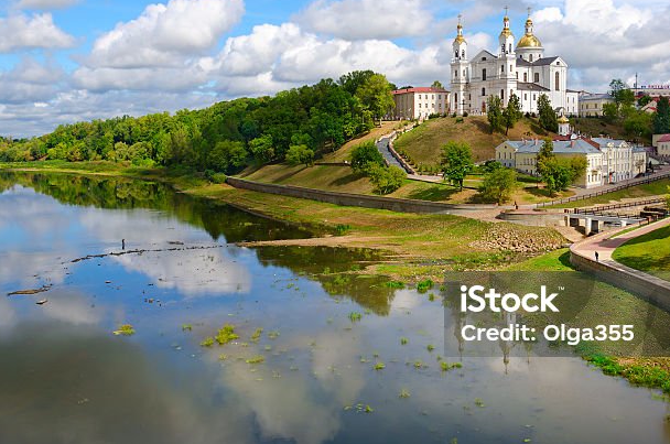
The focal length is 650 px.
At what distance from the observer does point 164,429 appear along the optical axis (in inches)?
990

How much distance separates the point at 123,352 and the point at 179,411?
8606mm

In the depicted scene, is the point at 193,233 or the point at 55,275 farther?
the point at 193,233

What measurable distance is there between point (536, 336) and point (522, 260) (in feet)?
67.8

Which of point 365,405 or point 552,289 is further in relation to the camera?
point 552,289

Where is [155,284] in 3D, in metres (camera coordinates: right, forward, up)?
(-13.43, 48.96, -4.68)

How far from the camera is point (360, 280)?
49.4 metres

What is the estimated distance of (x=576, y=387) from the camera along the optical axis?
28.5m

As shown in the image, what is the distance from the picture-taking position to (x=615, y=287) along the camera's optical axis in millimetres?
43241

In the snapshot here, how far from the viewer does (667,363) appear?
31.1 meters

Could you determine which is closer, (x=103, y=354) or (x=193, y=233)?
(x=103, y=354)

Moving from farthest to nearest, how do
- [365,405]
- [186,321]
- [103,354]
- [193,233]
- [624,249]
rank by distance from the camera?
[193,233]
[624,249]
[186,321]
[103,354]
[365,405]

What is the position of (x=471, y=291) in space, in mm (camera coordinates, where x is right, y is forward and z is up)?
(9446, 45410, -4791)

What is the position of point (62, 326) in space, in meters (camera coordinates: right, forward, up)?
(-15.88, 38.14, -6.07)

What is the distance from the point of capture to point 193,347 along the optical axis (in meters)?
34.4

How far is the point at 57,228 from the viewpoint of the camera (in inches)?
3113

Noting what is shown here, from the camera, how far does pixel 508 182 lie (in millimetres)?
72214

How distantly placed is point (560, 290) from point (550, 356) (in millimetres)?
14222

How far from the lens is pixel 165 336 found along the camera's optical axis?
36476 millimetres

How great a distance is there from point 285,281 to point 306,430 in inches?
1003

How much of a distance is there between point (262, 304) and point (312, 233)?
33.2 metres

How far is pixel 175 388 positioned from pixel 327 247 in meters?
37.1

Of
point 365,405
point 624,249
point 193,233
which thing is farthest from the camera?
point 193,233
